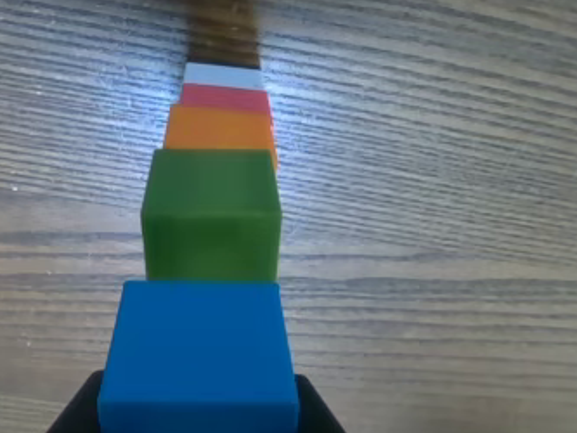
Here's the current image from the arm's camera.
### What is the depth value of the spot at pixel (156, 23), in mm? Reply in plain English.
Estimated at 182 mm.

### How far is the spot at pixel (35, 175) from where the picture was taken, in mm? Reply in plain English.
Depth: 204 mm.

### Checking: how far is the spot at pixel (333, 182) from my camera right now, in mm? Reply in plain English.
About 220 mm from the camera.

